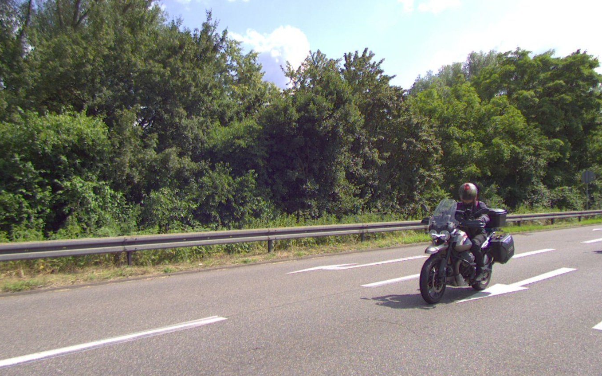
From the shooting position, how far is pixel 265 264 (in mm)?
10559

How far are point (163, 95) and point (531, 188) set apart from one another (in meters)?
26.6

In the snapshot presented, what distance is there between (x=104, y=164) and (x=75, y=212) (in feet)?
8.41

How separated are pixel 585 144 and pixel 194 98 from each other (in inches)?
1718

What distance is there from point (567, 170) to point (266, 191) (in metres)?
34.3

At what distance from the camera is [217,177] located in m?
14.9

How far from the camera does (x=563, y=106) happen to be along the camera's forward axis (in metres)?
41.2

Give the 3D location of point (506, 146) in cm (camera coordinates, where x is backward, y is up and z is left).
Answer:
(-2967, 253, -1286)

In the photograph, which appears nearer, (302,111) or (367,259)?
(367,259)

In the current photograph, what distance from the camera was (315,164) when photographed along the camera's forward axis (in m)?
17.6

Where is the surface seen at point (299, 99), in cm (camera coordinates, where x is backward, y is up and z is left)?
(-1777, 343, 8)

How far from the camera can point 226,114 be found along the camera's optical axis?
21.8m

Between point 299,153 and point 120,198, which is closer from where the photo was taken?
point 120,198

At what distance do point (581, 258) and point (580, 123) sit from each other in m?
30.7

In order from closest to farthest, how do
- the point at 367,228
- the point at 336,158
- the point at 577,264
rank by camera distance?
1. the point at 577,264
2. the point at 367,228
3. the point at 336,158

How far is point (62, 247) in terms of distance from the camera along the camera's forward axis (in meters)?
7.96

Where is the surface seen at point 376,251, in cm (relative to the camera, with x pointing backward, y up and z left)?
(-1341, -182, -221)

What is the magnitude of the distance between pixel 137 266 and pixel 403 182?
1551 cm

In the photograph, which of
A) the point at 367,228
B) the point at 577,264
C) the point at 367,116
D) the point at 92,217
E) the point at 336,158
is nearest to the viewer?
the point at 577,264

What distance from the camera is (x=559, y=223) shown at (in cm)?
2517

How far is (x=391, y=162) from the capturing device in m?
23.2

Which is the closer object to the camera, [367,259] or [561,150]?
[367,259]

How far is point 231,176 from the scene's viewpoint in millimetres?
16317
